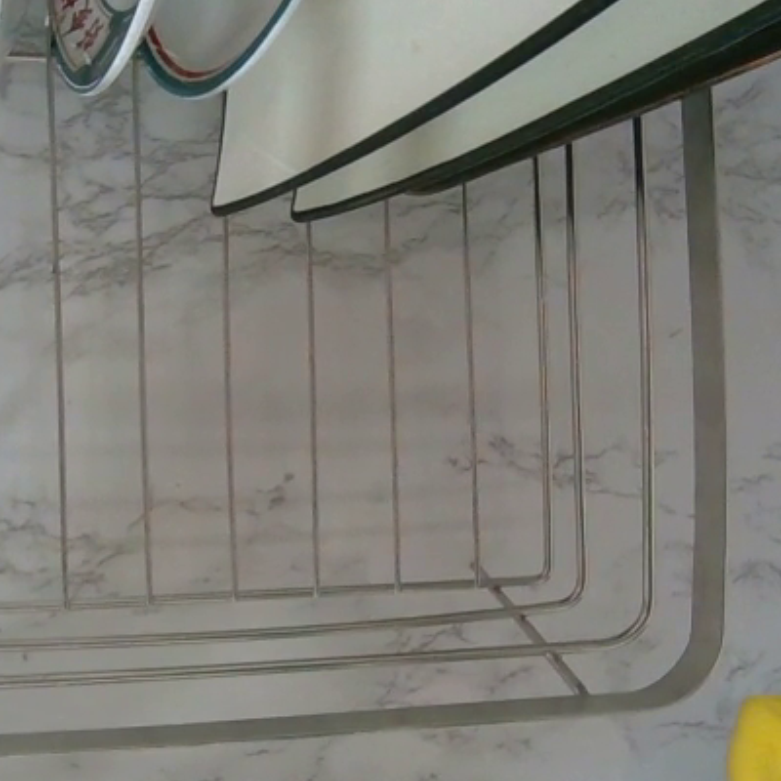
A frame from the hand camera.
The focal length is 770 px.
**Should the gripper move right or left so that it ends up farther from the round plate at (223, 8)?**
right

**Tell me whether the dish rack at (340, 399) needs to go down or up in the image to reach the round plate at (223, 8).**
up

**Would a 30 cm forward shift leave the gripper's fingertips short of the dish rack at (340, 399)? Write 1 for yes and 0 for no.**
0

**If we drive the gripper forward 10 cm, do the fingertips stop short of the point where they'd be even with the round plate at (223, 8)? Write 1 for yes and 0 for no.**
1

